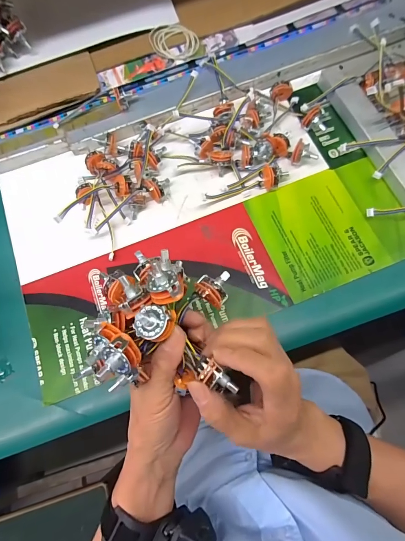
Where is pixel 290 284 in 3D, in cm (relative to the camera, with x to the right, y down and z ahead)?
(9.6, 1.5, 33.6)

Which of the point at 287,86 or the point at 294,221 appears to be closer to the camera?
the point at 294,221

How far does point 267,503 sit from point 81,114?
48.1cm

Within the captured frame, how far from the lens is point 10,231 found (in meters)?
0.375

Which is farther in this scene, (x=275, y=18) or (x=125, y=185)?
(x=275, y=18)

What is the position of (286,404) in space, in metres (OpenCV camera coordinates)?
(0.056, 0.090, 0.206)

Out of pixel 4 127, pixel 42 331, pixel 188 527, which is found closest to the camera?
pixel 188 527

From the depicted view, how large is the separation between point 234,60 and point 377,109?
0.631 ft

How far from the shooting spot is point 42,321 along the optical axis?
0.338 meters

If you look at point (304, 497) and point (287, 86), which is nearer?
point (304, 497)

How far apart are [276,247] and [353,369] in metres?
0.273

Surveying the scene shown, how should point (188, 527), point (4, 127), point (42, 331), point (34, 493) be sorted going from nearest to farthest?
point (188, 527)
point (42, 331)
point (4, 127)
point (34, 493)

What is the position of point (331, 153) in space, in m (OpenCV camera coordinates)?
(0.163, -0.147, 0.386)

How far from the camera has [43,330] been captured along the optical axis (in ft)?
1.100

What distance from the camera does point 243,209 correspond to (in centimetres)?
37.0

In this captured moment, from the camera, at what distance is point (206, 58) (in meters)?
0.411

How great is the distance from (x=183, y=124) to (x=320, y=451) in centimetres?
40.2

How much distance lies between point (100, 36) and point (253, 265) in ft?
1.254

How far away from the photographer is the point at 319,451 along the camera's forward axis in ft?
0.878

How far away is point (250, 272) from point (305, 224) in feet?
0.288

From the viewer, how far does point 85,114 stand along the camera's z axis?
401mm

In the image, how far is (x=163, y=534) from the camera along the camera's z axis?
0.254 meters

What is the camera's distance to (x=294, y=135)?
39.6cm
